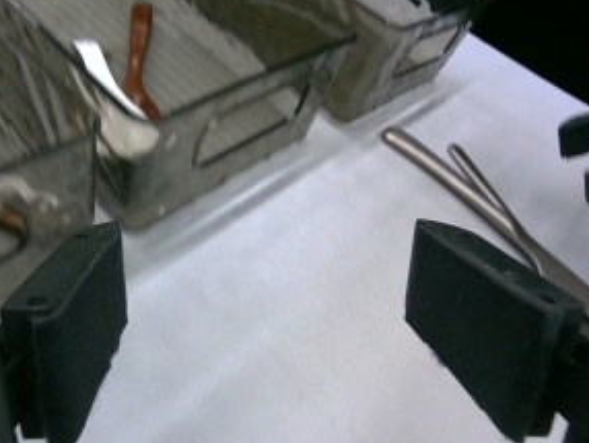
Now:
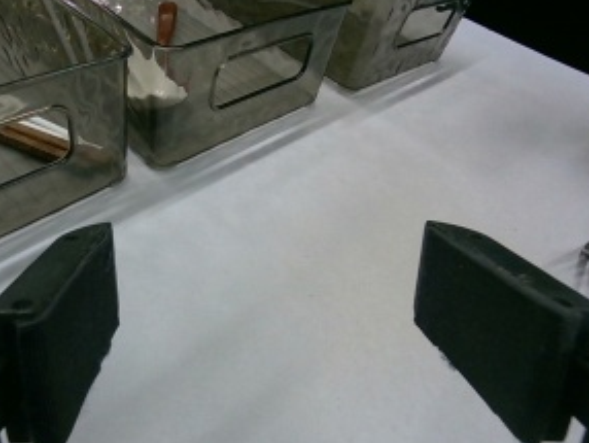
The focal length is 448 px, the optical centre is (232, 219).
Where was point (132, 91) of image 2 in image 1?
[101, 151]
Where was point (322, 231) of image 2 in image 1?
[313, 310]
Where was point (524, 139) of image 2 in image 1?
[518, 181]
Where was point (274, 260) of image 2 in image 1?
[261, 352]
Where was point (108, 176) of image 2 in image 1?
hidden
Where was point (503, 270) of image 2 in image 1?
on the gripper
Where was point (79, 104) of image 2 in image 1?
[34, 193]
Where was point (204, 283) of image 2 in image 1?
[183, 387]
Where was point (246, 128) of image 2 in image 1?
[230, 176]
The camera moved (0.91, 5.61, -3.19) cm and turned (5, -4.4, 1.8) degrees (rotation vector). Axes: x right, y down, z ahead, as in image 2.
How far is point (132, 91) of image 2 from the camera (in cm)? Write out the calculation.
Match in image 1: (101, 151)
Lens distortion: small
With the camera's turn undone = (101, 151) rotated by (-5, 4.4, -1.8) degrees = (137, 195)
Shift in y = 195 - 91 = 104 px
Pixels from centre = 195 - 219 = -24 px
Depth = (focal length × move down - pixels from centre × move ahead) / shift = (448 × 5.61 - (-24) × (-3.19)) / 104 = (2513.28 - 76.56) / 104 = 2436.72 / 104 = 23.4 cm
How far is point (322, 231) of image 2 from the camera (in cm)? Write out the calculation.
Match in image 1: (313, 310)
Lens distortion: small
With the camera's turn undone = (313, 310) rotated by (-5, 4.4, -1.8) degrees = (355, 350)
Shift in y = 350 - 231 = 119 px
Pixels from centre = 350 - 219 = 131 px
Depth = (focal length × move down - pixels from centre × move ahead) / shift = (448 × 5.61 - 131 × (-3.19)) / 119 = (2513.28 - (-417.89)) / 119 = 2931.17 / 119 = 24.6 cm
